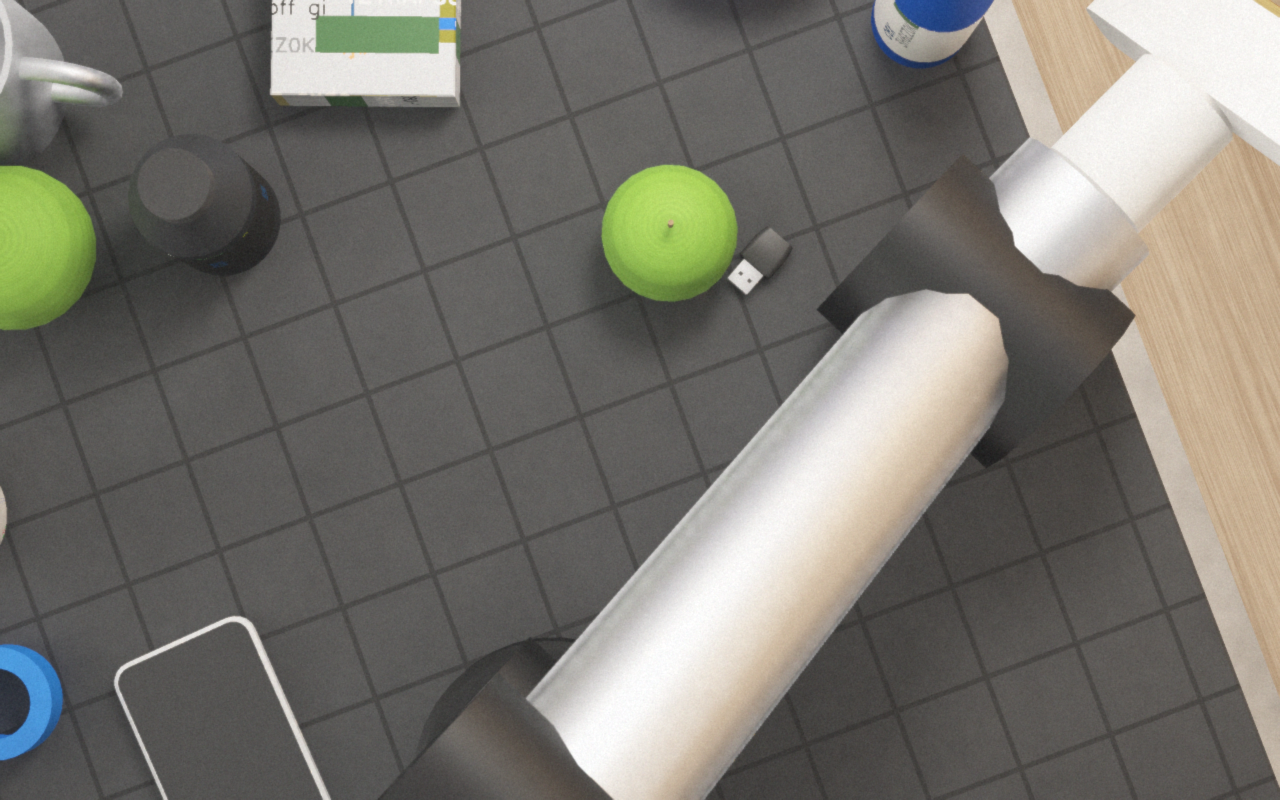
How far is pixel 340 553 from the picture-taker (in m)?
1.010

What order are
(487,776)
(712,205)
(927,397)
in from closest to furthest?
(487,776) < (927,397) < (712,205)

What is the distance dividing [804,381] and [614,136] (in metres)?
0.186

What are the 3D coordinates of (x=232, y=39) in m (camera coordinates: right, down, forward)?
(-0.191, -0.169, 1.022)

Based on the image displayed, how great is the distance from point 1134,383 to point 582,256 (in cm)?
103.9

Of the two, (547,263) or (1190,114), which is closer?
(1190,114)

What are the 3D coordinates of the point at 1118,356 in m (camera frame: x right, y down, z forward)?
(0.426, -0.039, 1.945)

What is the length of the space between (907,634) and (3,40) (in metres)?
0.503

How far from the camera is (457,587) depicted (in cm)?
100.9

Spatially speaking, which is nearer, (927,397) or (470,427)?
(927,397)

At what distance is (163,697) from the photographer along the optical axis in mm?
999

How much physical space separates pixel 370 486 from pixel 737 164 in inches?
8.95

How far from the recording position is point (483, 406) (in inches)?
39.91

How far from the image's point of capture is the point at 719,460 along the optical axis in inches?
39.86

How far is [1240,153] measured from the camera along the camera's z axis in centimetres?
150.2

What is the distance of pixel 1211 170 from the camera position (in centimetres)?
157.8

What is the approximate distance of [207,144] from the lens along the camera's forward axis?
936 mm
